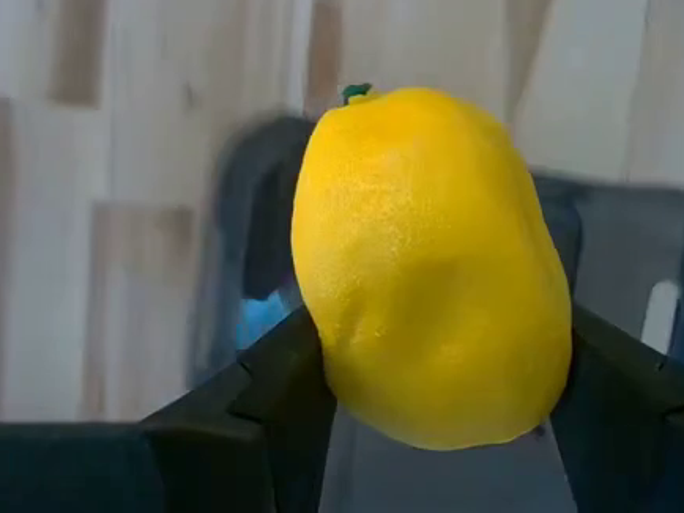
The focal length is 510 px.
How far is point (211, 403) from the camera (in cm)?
6.1
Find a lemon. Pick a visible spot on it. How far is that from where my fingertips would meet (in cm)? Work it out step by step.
Where the fingertips would meet: pixel (438, 323), depth ≈ 11.0 cm
Lemon: pixel (431, 276), depth ≈ 8.0 cm
Forward = object depth − fingertip depth = 8.0 − 11.0 = -3.0 cm
Right of the fingertips ≈ -0.4 cm
Down from the fingertips ≈ -1.2 cm
Straight-line distance = √(forward² + right² + down²) = √((-3.0)² + (-0.4)² + (-1.2)²) = 3.3 cm
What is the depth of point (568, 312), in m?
0.085
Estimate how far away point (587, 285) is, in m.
0.287
